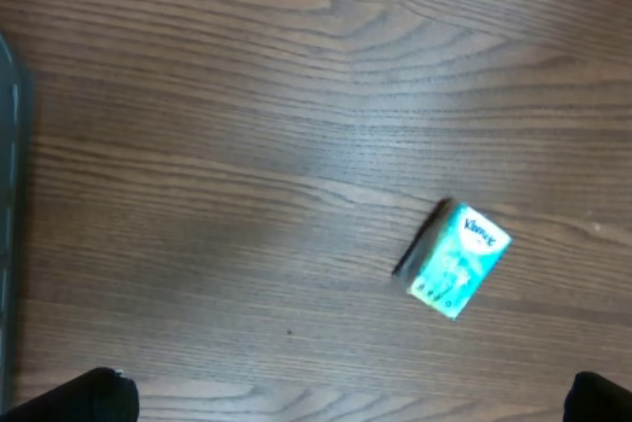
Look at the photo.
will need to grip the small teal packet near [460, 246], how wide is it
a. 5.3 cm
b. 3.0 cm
a
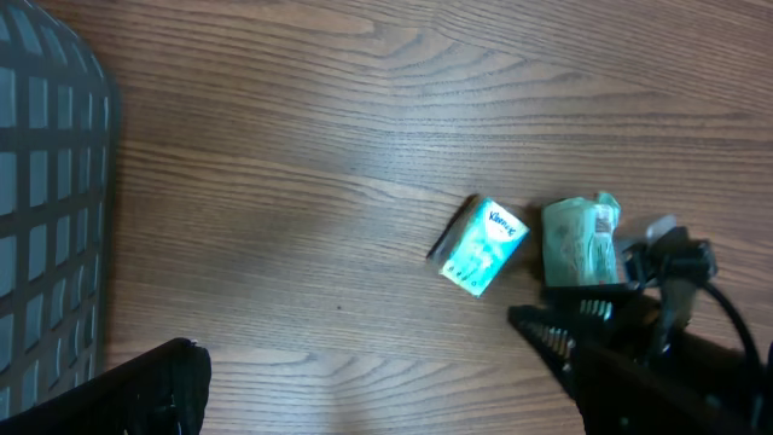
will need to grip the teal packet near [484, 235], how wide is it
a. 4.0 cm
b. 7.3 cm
b
